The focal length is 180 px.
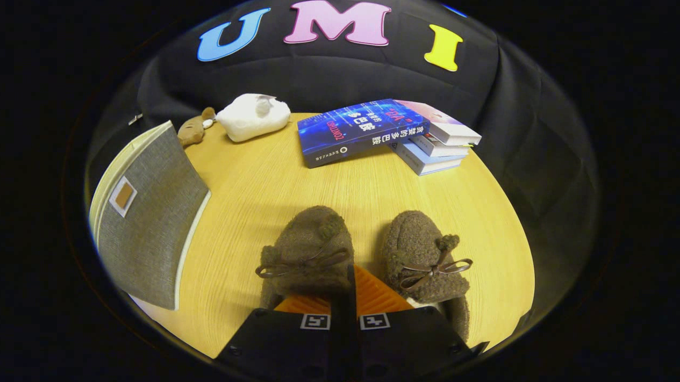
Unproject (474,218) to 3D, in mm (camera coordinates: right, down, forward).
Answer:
(250, 57, 254)

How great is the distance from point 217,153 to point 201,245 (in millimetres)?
283

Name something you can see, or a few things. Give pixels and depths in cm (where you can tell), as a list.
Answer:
- round wooden table (276, 174): 30.9 cm
- white plush toy (252, 116): 34.6 cm
- blue book (349, 131): 32.4 cm
- grey fabric storage box (150, 217)
- small brown plush (193, 129)

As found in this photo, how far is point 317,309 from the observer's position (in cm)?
8.0

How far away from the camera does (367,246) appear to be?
8.46 inches

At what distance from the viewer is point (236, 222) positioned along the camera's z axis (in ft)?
0.755

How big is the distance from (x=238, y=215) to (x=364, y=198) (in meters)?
0.202

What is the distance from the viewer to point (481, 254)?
0.199 meters

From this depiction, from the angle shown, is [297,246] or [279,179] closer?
[297,246]

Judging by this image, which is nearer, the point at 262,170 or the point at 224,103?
the point at 262,170

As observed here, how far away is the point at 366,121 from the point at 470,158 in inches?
13.60

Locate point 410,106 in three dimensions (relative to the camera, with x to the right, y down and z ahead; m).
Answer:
(0.200, -0.282, 0.423)

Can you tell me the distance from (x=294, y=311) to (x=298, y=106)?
692 mm

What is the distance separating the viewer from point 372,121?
33.4cm

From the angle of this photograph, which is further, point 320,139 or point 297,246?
point 320,139

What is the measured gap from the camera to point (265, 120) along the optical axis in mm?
369

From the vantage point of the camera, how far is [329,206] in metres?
0.262

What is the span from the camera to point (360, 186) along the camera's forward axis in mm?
297
